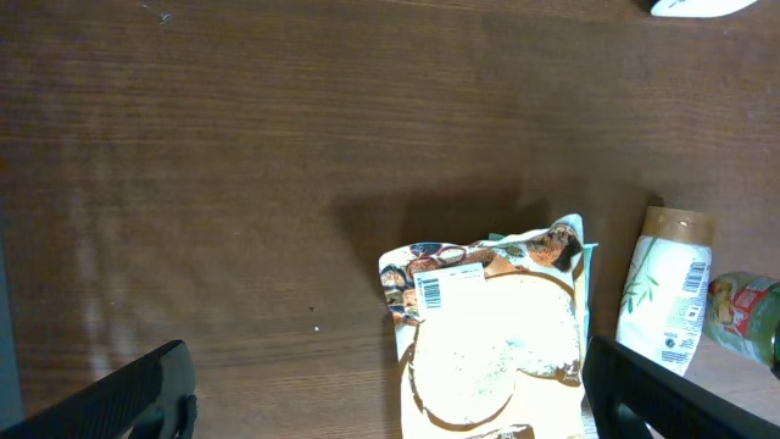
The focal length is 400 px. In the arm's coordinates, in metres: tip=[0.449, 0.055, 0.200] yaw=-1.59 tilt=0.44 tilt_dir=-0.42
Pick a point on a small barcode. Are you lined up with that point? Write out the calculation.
Small barcode: pixel (432, 293)
Spot straight below the gripper: (338, 251)
Error right in the picture ≈ 0.065 m
Error up in the picture ≈ -0.026 m
Picture right, in the arm's axes = (cos(yaw), sin(yaw)) = (cos(-1.59), sin(-1.59)) = (-0.019, -1.000)
Picture up, in the arm's axes = (-sin(yaw), cos(yaw)) = (1.000, -0.019)
Move = error right × picture right + error up × picture up = 0.065 × (-0.019, -1.000) + (-0.026) × (1.000, -0.019) = (-0.027, -0.065) m
New position = tip + move = (0.449, 0.055) + (-0.027, -0.065) = (0.422, -0.010) m
Length of the move = √((-0.027)² + (-0.065)²) = 0.070 m
Lined up (within 0.02 m)? 0.070 ≥ 0.02, so no
